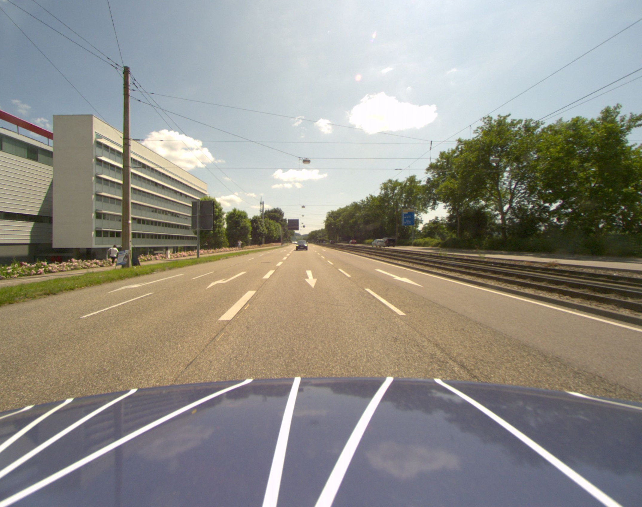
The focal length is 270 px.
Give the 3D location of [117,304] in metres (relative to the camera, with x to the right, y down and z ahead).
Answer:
(-5.96, 1.48, 7.53)

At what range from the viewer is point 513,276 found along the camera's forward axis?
11.5 metres

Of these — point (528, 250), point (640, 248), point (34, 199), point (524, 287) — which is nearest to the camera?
point (524, 287)

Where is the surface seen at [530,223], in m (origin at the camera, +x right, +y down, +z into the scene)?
(23.47, -3.43, 33.02)

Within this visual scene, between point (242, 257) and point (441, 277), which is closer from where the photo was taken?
point (441, 277)

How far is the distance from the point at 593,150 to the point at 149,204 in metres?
75.0

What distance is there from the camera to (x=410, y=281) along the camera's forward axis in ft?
35.8

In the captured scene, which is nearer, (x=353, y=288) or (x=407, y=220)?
(x=353, y=288)

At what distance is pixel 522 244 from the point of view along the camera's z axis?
105ft

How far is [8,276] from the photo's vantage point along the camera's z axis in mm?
11451

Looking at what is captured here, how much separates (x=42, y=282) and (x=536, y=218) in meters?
41.9

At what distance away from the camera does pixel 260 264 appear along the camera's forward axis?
18942 millimetres

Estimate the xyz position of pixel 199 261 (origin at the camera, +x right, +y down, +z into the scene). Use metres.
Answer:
(-10.00, 0.62, 21.40)

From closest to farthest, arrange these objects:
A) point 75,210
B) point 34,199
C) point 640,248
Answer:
point 640,248
point 75,210
point 34,199

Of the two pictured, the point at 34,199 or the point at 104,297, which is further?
the point at 34,199

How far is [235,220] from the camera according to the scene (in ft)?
161

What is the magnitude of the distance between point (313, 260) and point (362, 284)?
38.2ft

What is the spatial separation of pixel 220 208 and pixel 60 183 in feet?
115

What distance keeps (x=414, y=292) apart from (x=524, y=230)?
31961 mm

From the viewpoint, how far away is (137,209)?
195 ft

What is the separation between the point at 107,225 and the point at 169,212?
81.2ft

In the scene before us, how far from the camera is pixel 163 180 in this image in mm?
70847

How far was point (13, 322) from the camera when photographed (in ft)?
18.9
